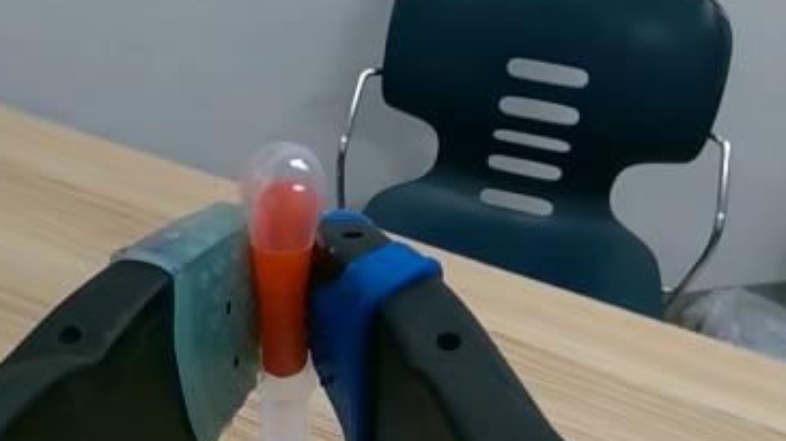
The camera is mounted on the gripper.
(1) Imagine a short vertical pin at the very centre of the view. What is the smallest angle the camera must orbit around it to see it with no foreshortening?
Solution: 32 deg
